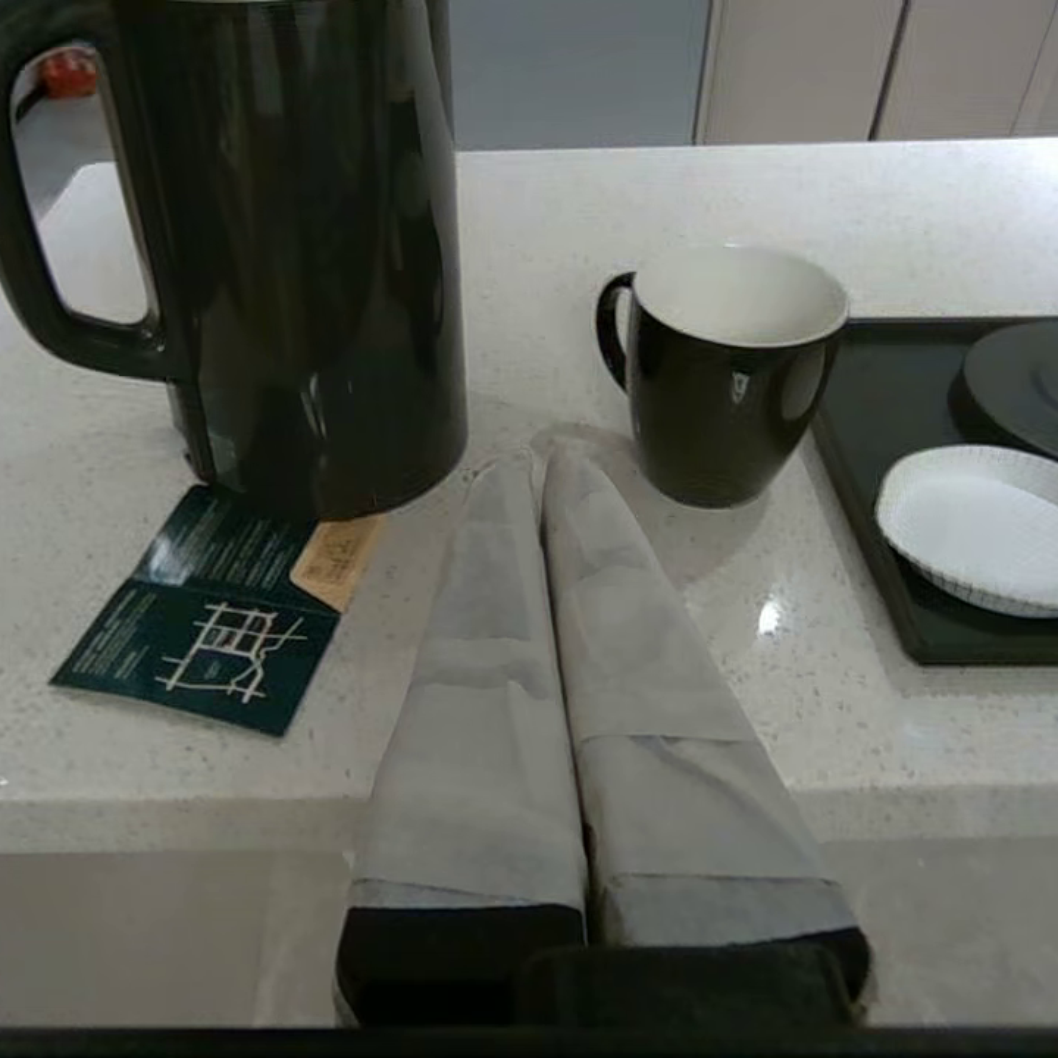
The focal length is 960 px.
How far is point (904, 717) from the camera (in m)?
0.36
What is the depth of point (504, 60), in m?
1.75
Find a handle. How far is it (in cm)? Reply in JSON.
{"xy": [125, 343], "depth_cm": 37.7}
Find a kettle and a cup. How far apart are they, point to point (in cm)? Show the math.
Kettle: pixel (275, 100), depth: about 31.4 cm
Cup: pixel (719, 362), depth: about 37.5 cm
Offset across the image: about 18.0 cm
Depth offset = 37.5 - 31.4 = 6.1 cm
Distance = sqrt(offset across the image^2 + depth offset^2) = sqrt(18.0^2 + 6.1^2) = 19.0 cm
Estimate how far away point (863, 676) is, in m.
0.37
